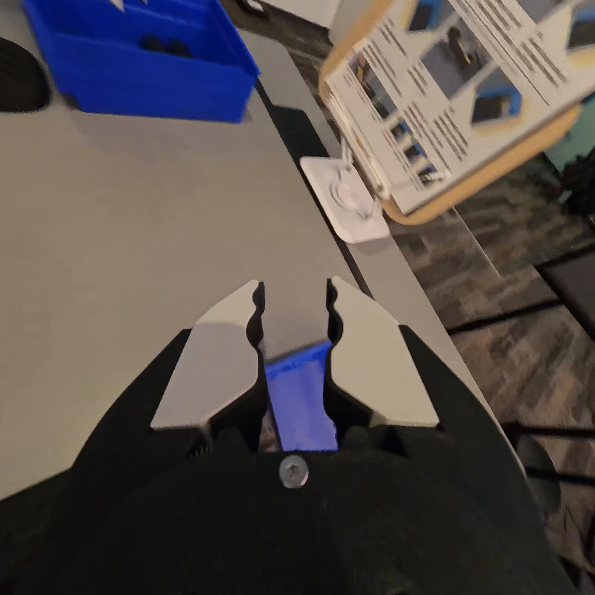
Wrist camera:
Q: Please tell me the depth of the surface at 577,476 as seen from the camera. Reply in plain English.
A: The surface at 577,476 lies at roughly 126.3 centimetres from the camera.
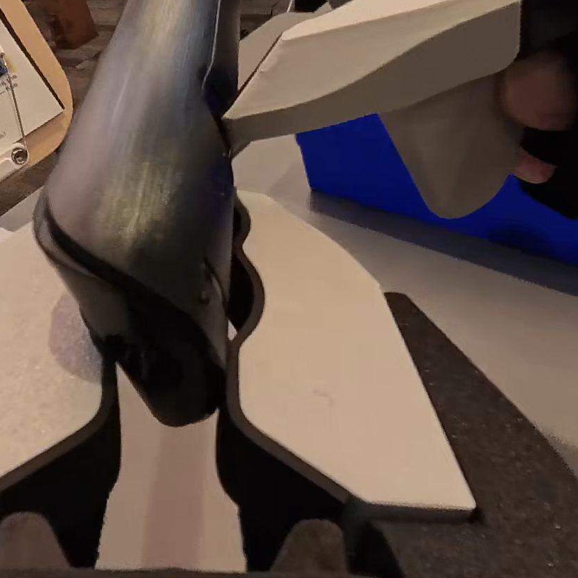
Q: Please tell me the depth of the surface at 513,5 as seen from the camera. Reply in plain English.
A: The surface at 513,5 lies at roughly 10.2 centimetres from the camera.
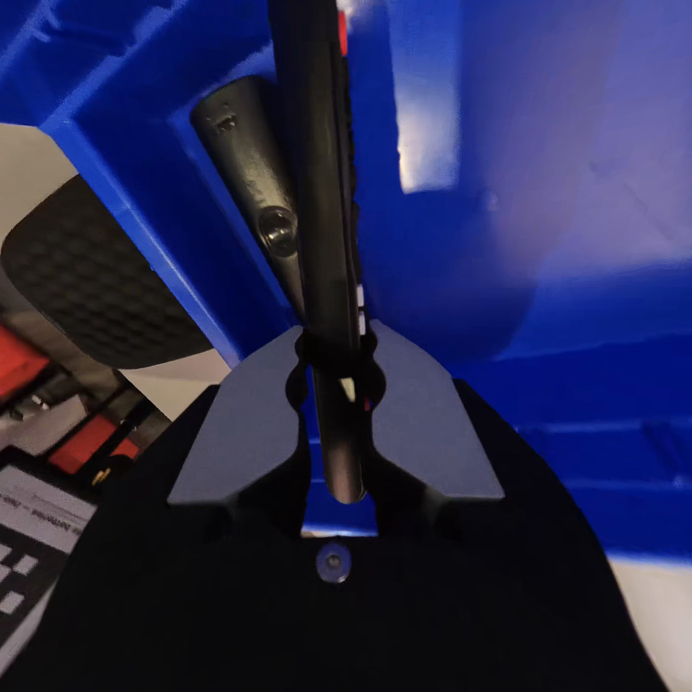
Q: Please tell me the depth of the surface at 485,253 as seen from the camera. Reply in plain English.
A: The surface at 485,253 lies at roughly 15.7 centimetres from the camera.
